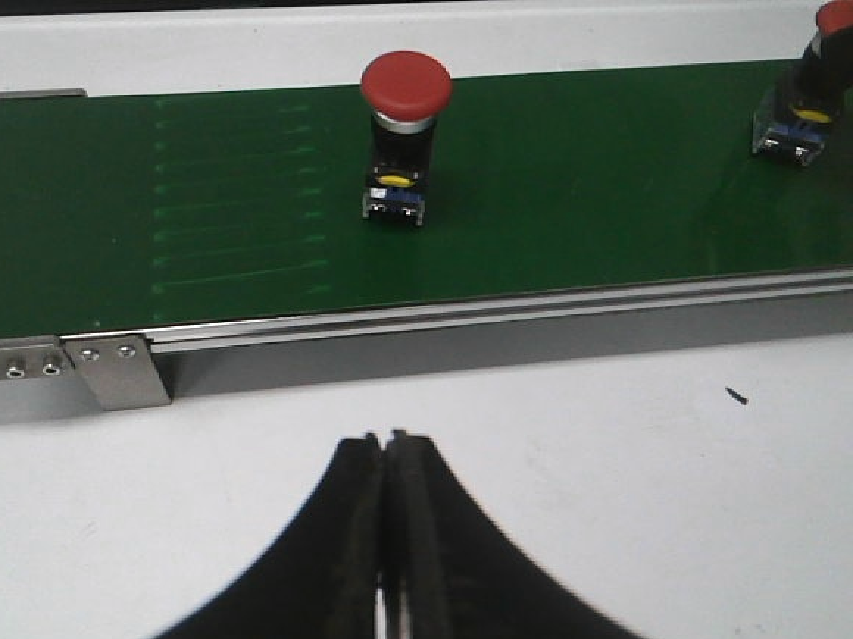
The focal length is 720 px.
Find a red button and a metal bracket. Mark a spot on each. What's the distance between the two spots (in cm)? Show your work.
Red button: pixel (406, 84), depth ≈ 29.4 cm
Metal bracket: pixel (115, 366), depth ≈ 33.1 cm
Offset in the image plane ≈ 17.6 cm
Depth offset = 33.1 - 29.4 = 3.7 cm
Total distance = √(offset in the image plane² + depth offset²) = √(17.6² + 3.7²) = 18.0 cm
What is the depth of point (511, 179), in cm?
36.9
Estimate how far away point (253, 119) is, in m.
0.385
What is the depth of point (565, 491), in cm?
35.7
